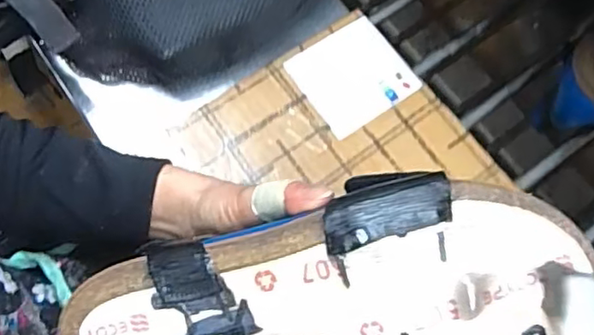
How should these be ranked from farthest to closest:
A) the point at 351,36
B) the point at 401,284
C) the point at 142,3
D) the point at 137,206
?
the point at 351,36 > the point at 142,3 > the point at 137,206 > the point at 401,284

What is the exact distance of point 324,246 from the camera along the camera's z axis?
27.2cm

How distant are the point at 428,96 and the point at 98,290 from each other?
0.31 m

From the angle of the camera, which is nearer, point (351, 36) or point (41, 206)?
point (41, 206)

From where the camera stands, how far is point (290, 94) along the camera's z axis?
0.48 meters

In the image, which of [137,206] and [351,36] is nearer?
[137,206]

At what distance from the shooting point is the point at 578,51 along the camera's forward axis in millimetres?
526

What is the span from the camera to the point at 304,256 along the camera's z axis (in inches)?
10.81

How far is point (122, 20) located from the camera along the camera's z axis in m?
0.41

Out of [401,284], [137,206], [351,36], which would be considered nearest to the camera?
[401,284]

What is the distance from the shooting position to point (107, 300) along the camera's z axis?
28.8 centimetres

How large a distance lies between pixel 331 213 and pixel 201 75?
230mm

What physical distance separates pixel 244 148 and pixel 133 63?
0.350 feet

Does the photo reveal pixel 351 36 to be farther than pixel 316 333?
Yes

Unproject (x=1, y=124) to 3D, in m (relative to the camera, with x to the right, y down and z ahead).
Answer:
(-0.196, -0.028, 0.376)

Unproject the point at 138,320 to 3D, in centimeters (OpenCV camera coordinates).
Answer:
(-7.6, 7.1, 28.8)

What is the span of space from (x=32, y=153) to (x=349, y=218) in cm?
21.9

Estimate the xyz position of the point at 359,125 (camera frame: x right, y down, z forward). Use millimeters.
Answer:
(47, -35, 480)

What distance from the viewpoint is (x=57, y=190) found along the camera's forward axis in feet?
1.20

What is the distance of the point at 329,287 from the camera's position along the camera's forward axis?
27.4cm

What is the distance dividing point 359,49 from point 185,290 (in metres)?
0.28

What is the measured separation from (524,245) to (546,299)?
0.03 m

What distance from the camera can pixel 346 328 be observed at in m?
0.28
